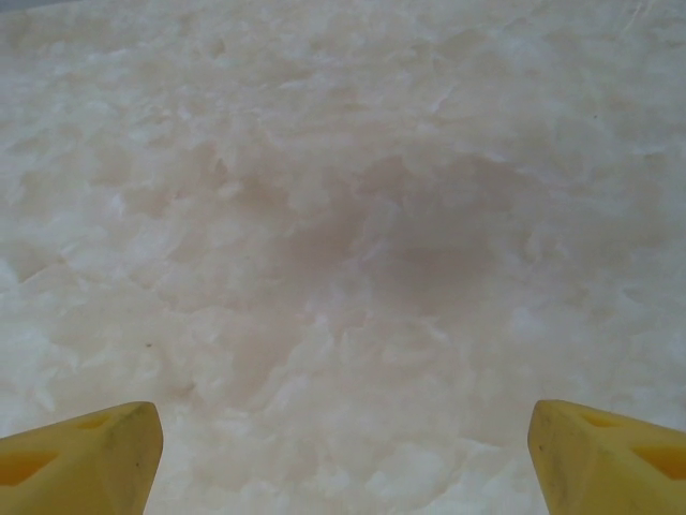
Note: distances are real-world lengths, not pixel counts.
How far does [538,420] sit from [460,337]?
150 millimetres

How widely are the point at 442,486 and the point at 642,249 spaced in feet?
0.582

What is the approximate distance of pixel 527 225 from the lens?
10.11 inches

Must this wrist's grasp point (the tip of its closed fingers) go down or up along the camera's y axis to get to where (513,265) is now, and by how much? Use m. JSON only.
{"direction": "up", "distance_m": 0.033}

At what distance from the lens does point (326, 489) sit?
21.7cm

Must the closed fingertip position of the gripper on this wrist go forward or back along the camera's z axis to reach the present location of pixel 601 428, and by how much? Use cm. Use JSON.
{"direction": "back", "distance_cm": 1.8}

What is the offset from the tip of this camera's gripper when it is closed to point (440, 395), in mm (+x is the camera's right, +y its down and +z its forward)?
(52, 37, 134)

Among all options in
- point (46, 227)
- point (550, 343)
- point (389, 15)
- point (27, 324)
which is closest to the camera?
point (550, 343)

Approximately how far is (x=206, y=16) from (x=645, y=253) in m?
0.367

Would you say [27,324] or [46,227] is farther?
[46,227]

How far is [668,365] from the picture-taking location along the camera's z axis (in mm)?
221

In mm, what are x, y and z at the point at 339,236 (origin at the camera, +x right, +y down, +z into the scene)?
(-2, -16, 266)

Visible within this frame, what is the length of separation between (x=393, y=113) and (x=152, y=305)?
20.5cm

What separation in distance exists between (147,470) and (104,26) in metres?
0.398

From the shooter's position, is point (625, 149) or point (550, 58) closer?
point (625, 149)

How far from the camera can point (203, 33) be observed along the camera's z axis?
1.117 ft

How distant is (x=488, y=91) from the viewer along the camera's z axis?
295 mm

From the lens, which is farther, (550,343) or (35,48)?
(35,48)

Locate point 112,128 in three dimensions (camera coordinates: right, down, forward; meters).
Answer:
(-0.175, -0.101, 0.316)

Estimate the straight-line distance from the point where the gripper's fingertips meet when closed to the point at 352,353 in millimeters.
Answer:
148

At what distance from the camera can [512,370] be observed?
22.8 centimetres

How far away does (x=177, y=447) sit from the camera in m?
0.231

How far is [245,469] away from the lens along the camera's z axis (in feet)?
0.735

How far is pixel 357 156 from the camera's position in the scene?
285mm

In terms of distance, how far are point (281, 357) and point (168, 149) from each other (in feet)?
0.571

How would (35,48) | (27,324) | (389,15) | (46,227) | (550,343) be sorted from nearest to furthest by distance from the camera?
1. (550,343)
2. (27,324)
3. (46,227)
4. (389,15)
5. (35,48)

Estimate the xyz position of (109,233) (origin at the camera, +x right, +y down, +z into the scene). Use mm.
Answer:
(-158, -20, 284)
